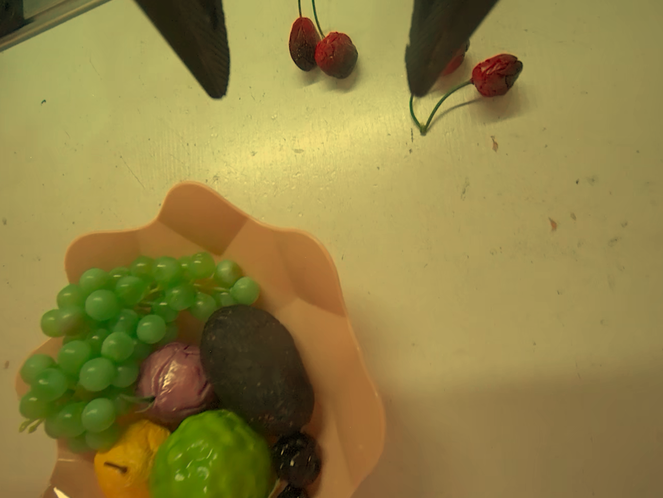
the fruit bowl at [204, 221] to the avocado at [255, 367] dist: 98 mm
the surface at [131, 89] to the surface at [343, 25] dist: 207 mm
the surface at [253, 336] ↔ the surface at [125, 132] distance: 242 mm
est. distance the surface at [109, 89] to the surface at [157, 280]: 224 mm
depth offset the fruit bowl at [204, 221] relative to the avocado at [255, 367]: 33 mm
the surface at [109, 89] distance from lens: 337 mm
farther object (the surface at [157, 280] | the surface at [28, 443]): the surface at [28, 443]
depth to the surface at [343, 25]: 290 mm
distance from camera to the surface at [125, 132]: 325 mm
